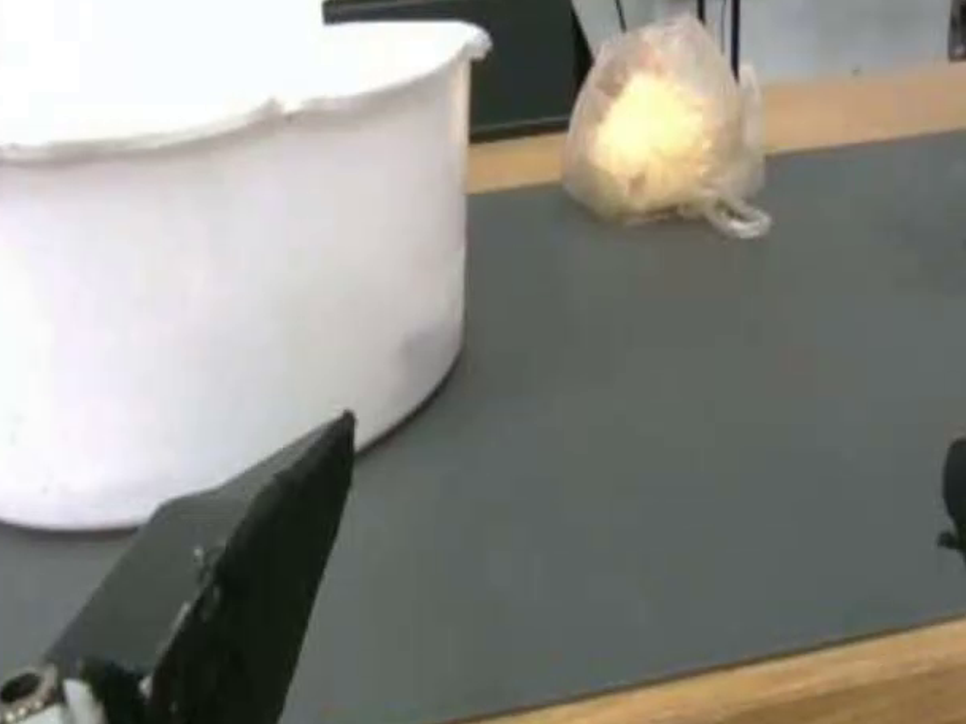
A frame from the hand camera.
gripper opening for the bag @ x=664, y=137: 105 mm
